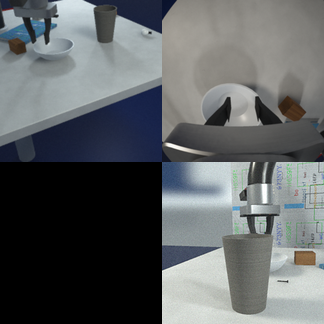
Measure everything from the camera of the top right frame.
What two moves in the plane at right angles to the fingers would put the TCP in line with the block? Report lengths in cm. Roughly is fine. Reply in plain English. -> 10 cm to the right and 4 cm down to line up with the block.
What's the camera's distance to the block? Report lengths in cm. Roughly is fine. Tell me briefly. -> Depth: 19 cm.
